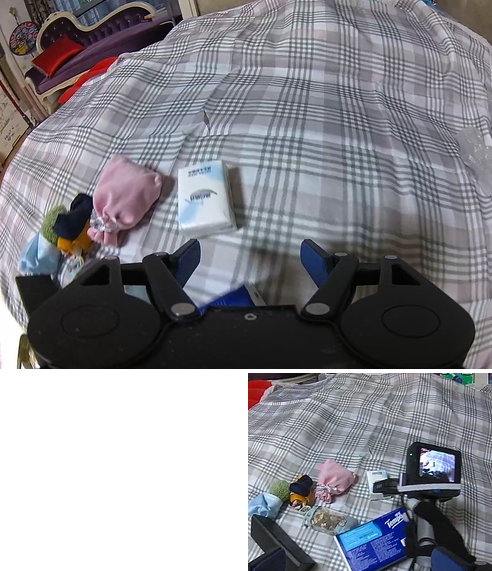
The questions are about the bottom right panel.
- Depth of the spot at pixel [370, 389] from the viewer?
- The camera is 35.1 inches from the spot at pixel [370, 389].
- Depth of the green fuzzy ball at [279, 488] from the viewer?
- The camera is 20.2 inches from the green fuzzy ball at [279, 488].
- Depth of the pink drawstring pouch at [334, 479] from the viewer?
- The camera is 20.9 inches from the pink drawstring pouch at [334, 479].
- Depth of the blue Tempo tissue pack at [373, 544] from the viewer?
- The camera is 15.9 inches from the blue Tempo tissue pack at [373, 544].
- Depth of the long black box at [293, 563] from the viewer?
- The camera is 15.0 inches from the long black box at [293, 563].
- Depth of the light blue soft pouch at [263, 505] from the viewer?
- The camera is 18.5 inches from the light blue soft pouch at [263, 505].
